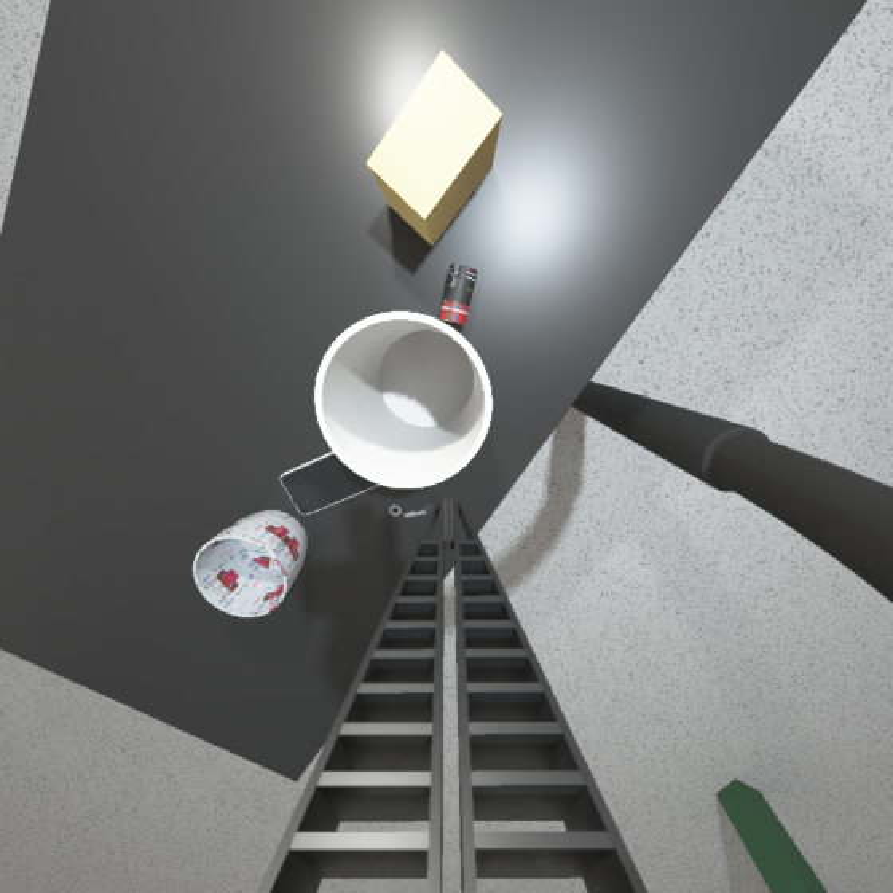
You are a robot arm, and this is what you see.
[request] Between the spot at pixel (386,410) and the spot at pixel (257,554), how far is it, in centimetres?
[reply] 31
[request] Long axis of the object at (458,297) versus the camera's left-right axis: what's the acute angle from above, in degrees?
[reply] 77
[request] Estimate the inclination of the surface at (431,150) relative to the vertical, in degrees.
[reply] 90
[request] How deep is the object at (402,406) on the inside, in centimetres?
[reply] 20
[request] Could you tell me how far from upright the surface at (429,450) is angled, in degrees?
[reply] 0
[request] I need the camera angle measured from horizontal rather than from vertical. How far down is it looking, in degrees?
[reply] 74
